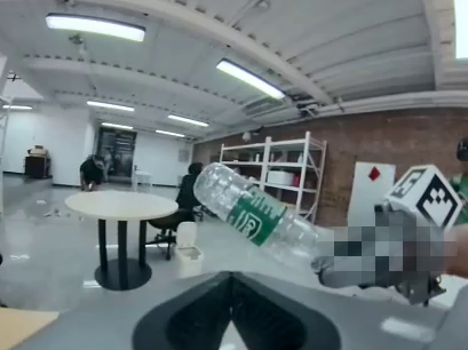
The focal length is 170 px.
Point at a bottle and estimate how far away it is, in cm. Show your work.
Pixel: (253, 213)
Opposite edges: (198, 177), (316, 255)
Apparent size = sqrt((316 - 198)**2 + (255 - 177)**2) = 141 px
Real size ~ 16.2 cm
Distance = focal length * real size / apparent size = 170 * 16.2 / 141 = 19.5 cm
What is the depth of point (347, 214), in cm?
240.4
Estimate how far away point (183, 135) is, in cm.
566.7
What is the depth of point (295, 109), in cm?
285.3
